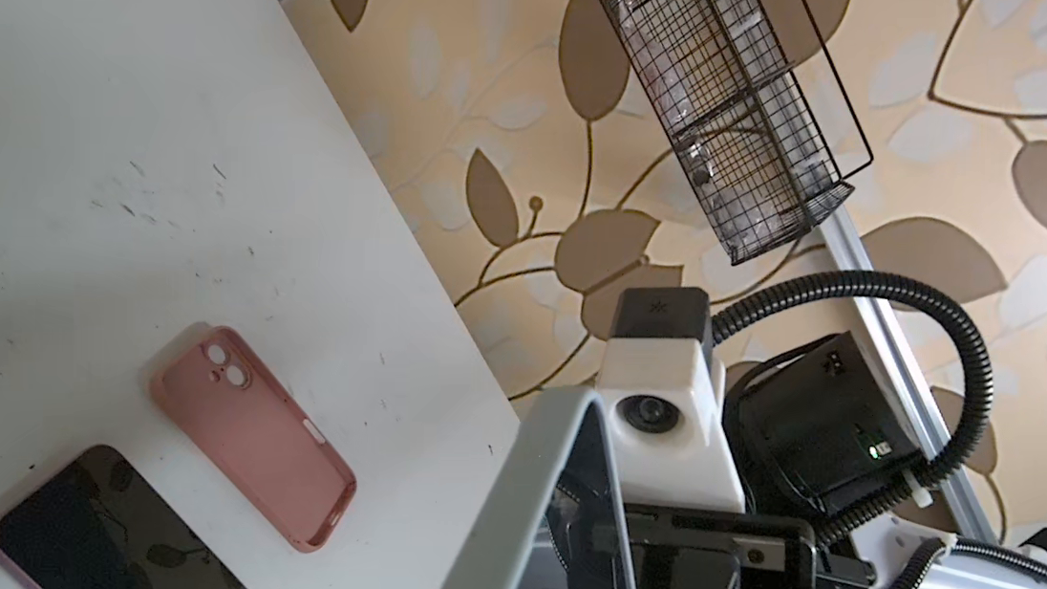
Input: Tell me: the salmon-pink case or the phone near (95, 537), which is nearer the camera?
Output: The phone
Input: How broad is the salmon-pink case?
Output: Around 7.2 cm
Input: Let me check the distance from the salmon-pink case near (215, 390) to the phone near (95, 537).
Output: Around 11.8 cm
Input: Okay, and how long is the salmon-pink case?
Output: Around 15.0 cm
